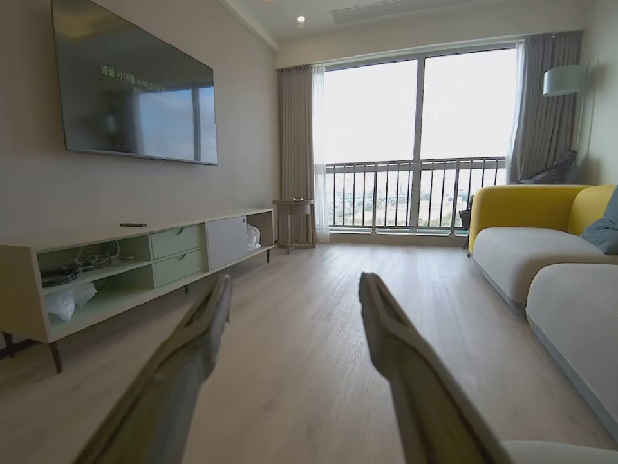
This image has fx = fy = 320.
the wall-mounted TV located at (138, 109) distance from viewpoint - 165 cm
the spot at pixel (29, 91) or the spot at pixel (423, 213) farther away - the spot at pixel (423, 213)
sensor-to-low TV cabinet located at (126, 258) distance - 144 cm
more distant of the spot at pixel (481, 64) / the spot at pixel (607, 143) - the spot at pixel (481, 64)
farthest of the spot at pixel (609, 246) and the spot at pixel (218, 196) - the spot at pixel (218, 196)
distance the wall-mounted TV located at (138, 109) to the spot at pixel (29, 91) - 51 cm
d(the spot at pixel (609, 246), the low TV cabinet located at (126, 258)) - 211 cm
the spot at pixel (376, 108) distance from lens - 336 cm
